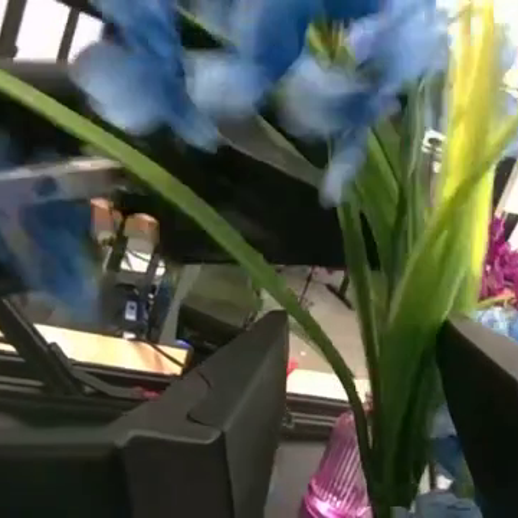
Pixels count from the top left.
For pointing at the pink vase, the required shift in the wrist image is down.
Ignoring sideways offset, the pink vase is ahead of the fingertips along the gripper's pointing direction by 24.5 centimeters.
